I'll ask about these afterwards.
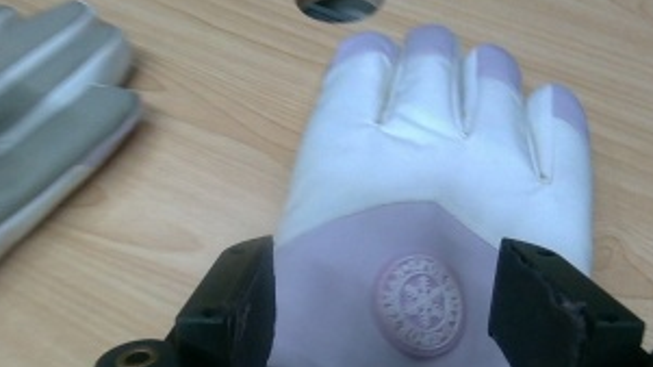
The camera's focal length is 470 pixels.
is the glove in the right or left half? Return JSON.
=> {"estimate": "left"}
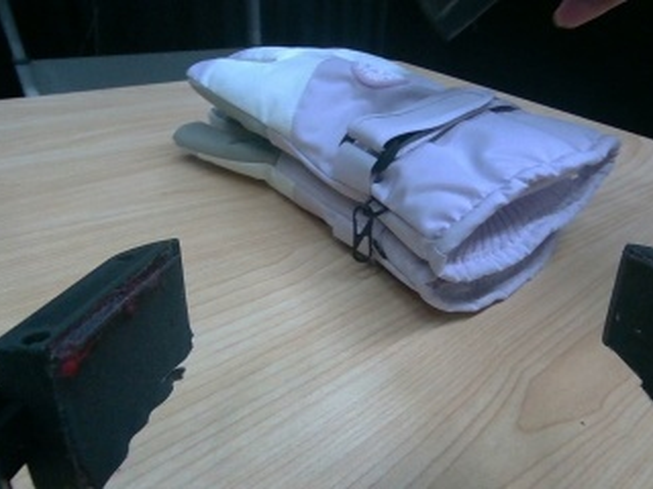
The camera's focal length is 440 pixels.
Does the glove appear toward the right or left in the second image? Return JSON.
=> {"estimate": "right"}
